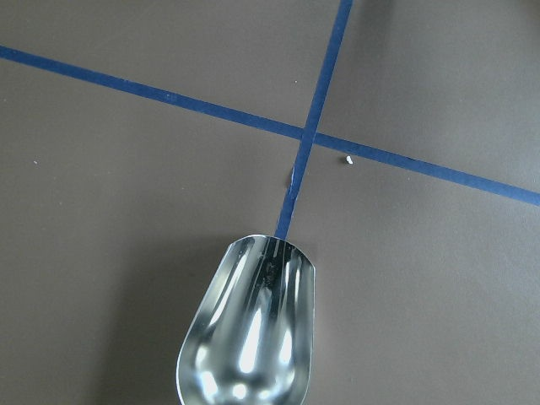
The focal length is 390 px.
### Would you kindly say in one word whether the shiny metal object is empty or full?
Empty

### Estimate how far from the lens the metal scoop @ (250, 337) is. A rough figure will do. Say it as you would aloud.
Twelve inches.

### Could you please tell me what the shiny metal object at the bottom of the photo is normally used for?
Scooping loose material

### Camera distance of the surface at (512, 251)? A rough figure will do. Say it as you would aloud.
Thirteen inches.

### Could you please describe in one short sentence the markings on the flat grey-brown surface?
Blue lines cross each other on the surface.

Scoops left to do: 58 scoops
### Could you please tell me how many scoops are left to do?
58 scoops

